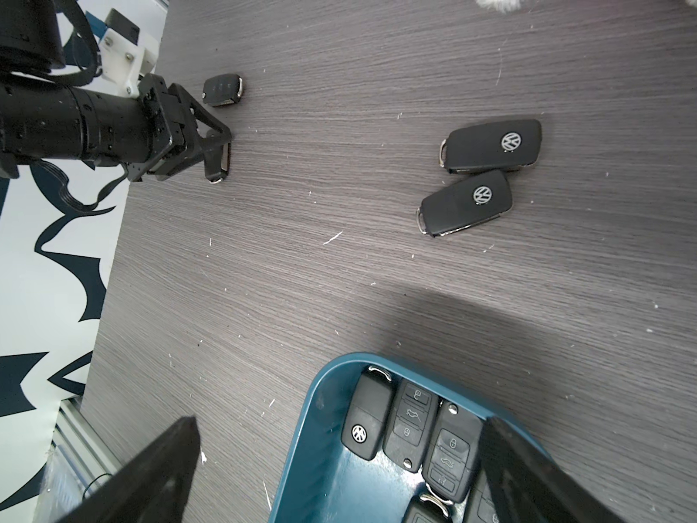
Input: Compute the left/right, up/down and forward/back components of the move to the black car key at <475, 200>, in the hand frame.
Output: 9.3 centimetres right, 2.9 centimetres up and 15.4 centimetres forward in the gripper frame.
